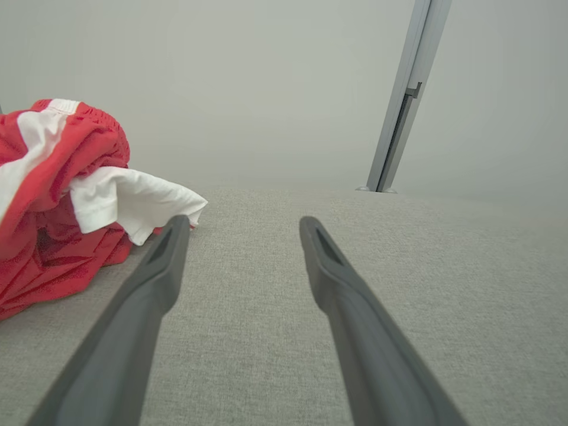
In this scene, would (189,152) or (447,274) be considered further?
(189,152)

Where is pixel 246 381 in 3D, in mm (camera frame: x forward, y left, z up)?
(191, 25, -112)

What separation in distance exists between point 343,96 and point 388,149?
0.181 m

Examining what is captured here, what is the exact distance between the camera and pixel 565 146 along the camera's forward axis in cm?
72.2

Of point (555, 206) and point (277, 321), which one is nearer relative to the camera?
point (277, 321)

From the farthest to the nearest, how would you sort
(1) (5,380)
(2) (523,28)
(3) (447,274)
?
1. (2) (523,28)
2. (3) (447,274)
3. (1) (5,380)

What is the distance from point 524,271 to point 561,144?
610mm

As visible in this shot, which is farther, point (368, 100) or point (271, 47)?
point (368, 100)

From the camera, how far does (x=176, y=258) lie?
8.3 centimetres

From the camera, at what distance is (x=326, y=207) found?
1.328 feet

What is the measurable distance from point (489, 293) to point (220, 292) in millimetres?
247

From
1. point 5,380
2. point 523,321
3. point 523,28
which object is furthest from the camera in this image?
point 523,28

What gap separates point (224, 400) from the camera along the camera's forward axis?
0.591 ft

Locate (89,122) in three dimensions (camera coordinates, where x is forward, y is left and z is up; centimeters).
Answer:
(19.1, 13.9, 6.5)

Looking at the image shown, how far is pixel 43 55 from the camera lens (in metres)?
0.593

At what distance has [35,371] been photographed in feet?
0.575

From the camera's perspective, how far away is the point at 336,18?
1.914 ft

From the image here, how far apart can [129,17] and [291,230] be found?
0.597m

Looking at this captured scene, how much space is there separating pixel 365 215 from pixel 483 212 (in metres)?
0.185

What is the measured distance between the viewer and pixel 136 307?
6.6cm

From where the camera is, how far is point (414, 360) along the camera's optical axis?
0.201 ft

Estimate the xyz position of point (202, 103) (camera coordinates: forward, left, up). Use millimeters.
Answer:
(661, 192, 258)

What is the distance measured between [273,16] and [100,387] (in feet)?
2.239
